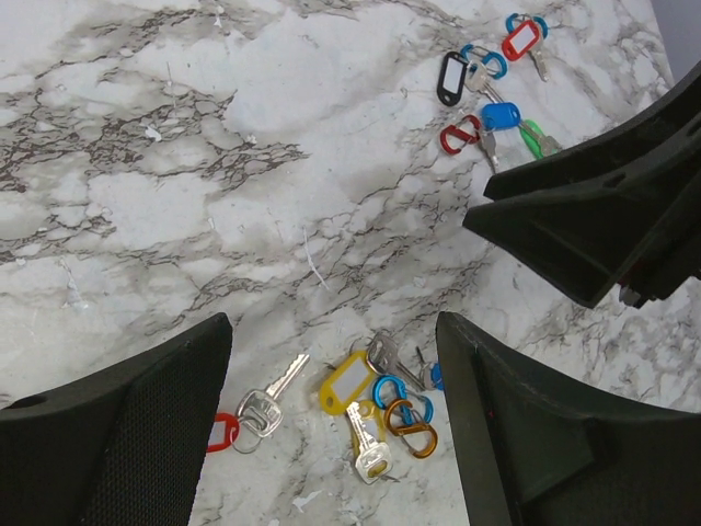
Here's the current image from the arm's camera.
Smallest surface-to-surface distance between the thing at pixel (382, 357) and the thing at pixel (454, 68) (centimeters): 19 cm
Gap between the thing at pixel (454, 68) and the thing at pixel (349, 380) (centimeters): 21 cm
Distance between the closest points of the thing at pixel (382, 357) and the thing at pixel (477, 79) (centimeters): 23 cm
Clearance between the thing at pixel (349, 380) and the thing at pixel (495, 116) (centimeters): 22 cm
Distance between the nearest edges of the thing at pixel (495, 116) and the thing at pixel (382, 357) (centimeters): 20 cm
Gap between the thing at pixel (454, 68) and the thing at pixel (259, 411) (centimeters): 23 cm
